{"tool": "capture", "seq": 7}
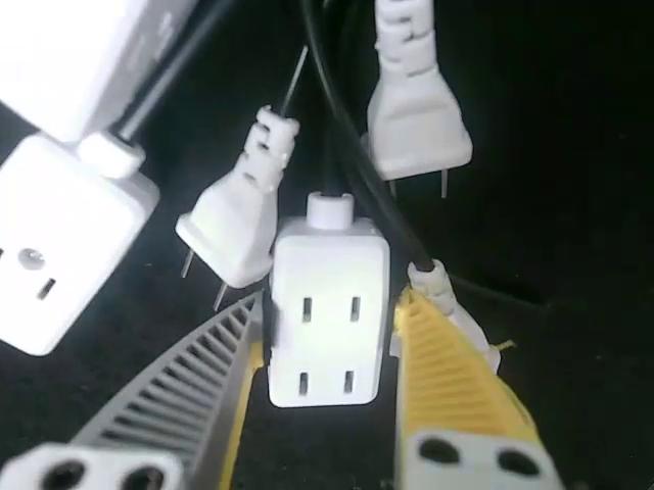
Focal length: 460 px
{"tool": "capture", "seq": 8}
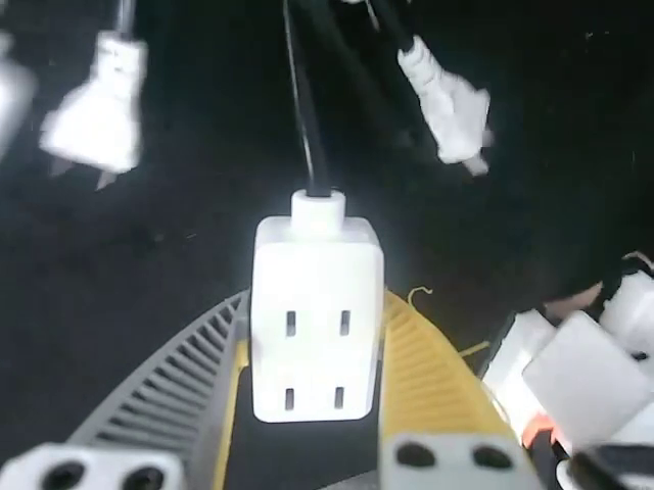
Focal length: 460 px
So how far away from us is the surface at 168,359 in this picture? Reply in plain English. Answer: Estimated at 3.8 in.
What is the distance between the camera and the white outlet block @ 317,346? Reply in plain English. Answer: Maybe 4.7 in.
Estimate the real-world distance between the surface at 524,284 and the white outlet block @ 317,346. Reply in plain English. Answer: ~5.4 in
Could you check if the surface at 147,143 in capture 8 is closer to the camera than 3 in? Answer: No
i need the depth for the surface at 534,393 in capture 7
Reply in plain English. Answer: The camera is 6.2 in from the surface at 534,393 in capture 7.
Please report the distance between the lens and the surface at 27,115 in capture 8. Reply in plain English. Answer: Depth: 6.3 in.
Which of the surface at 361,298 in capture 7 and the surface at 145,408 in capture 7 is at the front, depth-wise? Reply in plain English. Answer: The surface at 145,408 in capture 7 is closest.
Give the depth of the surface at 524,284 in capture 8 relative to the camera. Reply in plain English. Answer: Depth: 8.5 in.
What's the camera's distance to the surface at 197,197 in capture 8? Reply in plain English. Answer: Somewhere near 7.0 in.
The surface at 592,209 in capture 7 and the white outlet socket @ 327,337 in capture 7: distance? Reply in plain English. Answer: Close to 3.2 in.
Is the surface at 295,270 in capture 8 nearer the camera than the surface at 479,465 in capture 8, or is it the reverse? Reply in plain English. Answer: The closer one is the surface at 479,465 in capture 8.
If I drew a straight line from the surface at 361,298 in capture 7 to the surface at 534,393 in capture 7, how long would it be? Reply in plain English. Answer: About 3.2 in.
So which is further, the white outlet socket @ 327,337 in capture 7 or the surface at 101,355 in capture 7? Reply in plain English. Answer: The farther one is the surface at 101,355 in capture 7.
